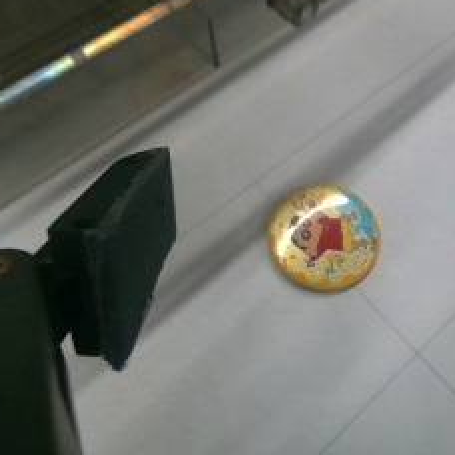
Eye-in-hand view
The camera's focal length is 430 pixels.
**How wide is the round badge near (322, 224) where the fingers would close on it?**
4.2 cm

